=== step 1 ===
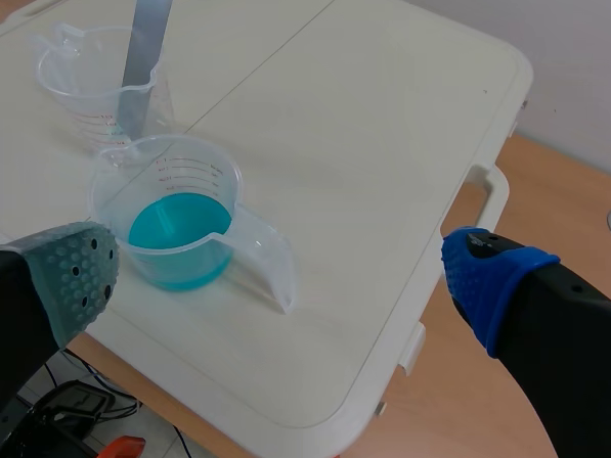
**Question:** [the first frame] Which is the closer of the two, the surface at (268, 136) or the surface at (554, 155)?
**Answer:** surface at (268, 136)

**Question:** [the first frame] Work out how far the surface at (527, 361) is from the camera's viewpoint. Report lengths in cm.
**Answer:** 8.2

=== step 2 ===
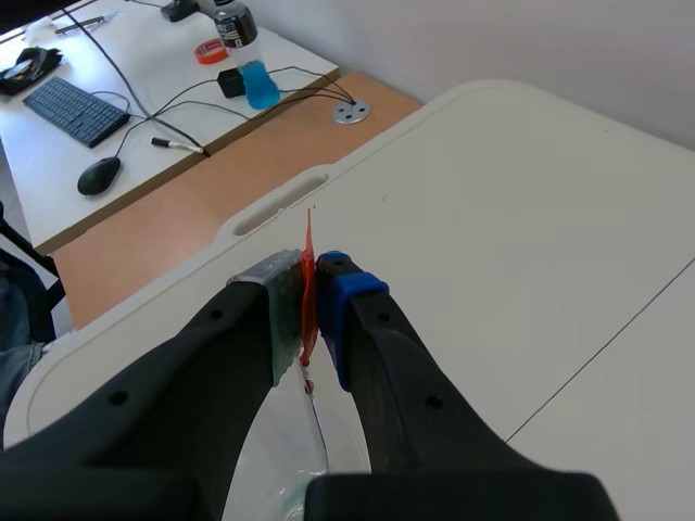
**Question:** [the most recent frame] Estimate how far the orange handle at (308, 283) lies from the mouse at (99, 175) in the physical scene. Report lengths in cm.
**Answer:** 86.6

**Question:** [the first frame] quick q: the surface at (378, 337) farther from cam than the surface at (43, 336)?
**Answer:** yes

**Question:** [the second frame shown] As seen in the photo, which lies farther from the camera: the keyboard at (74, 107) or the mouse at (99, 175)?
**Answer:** keyboard

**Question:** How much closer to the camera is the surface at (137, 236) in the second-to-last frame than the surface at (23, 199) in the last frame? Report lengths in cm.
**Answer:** 55.2

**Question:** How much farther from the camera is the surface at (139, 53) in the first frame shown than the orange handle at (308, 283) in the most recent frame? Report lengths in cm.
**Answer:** 21.0

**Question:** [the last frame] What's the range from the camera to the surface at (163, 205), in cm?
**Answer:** 77.7

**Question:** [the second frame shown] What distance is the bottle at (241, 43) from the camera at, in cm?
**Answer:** 78.7

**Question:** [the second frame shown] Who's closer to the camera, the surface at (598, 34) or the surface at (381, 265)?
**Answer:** surface at (381, 265)

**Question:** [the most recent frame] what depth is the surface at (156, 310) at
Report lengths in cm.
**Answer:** 34.5

